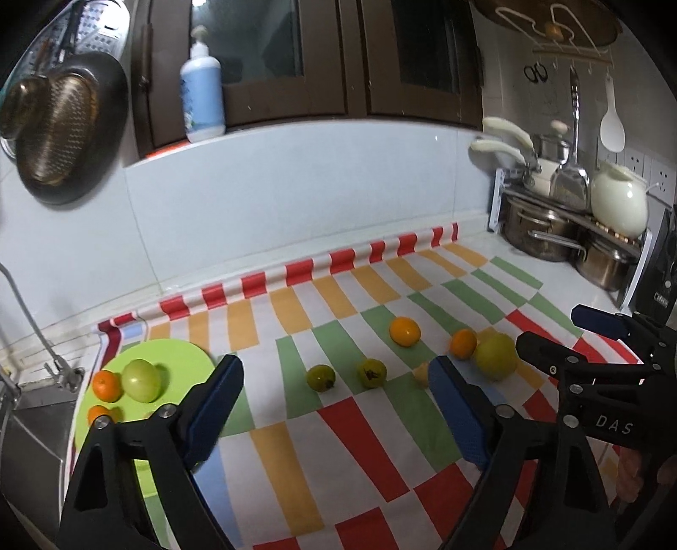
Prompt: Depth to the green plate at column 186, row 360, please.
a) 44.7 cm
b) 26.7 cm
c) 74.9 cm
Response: b

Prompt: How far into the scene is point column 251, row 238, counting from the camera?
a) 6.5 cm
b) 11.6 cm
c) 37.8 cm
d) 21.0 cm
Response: c

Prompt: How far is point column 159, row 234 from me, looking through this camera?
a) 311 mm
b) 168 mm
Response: a

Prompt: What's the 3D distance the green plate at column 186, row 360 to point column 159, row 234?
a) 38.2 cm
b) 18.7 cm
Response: b

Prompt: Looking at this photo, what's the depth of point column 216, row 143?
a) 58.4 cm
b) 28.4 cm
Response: b

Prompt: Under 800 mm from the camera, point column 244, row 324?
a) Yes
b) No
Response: a

